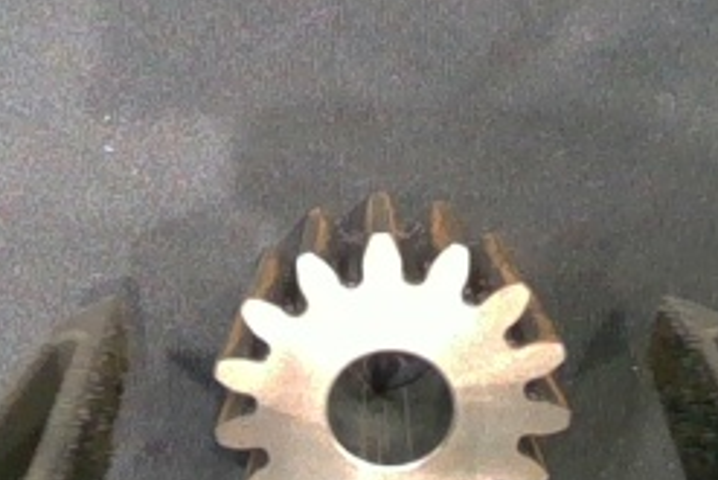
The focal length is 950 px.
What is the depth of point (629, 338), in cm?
13.2
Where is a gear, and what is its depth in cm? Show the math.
Pixel: (388, 327)
Edges: (241, 317), (530, 440)
Size in the image = √((530 − 241)² + (440 − 317)²) = 314 px
True size ≈ 3.7 cm
Depth = focal length × true size / size in the image = 950 × 3.7 / 314 = 11.2 cm
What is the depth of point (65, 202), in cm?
13.0
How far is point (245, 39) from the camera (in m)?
0.12
